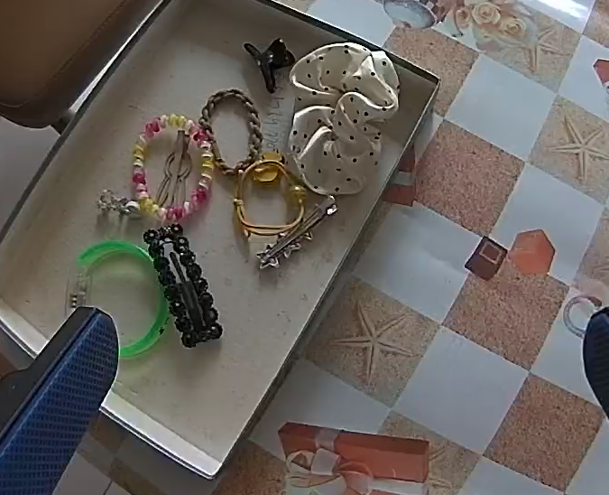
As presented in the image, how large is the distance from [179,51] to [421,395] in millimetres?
303

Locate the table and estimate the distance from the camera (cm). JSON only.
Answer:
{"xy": [546, 98], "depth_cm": 37.3}

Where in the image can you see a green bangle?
[123, 294]

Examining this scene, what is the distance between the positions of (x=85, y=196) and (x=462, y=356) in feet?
0.924

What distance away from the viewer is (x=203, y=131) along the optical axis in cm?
37.5

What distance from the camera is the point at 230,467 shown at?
1.110 feet

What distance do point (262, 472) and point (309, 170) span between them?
19.9 centimetres

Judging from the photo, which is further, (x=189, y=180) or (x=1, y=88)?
(x=1, y=88)

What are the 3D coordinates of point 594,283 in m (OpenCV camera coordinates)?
(0.195, 0.030, 0.343)

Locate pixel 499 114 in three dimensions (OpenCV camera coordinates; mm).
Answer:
(140, -93, 374)

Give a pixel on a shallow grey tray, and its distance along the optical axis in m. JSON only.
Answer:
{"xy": [66, 169], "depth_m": 0.376}

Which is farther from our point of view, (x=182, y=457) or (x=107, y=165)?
(x=107, y=165)

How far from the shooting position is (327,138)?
1.168ft

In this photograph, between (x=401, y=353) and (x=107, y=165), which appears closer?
(x=401, y=353)

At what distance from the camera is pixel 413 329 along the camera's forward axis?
0.349 m

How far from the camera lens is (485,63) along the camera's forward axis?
38.3 centimetres

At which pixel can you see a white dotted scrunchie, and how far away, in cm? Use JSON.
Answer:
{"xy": [344, 118], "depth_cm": 33.7}

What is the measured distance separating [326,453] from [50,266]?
228 mm

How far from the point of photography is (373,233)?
0.365 m

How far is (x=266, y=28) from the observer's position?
15.37 inches

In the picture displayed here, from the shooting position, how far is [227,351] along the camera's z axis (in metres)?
0.351
